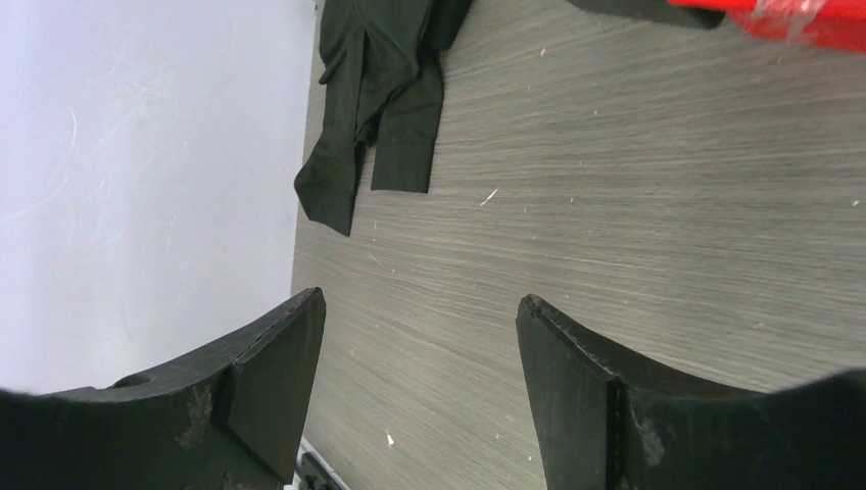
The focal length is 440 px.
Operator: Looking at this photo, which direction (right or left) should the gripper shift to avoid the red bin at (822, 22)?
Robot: left
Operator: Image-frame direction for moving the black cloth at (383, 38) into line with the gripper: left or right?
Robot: right
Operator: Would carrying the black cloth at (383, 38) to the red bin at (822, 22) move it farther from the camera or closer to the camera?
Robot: closer
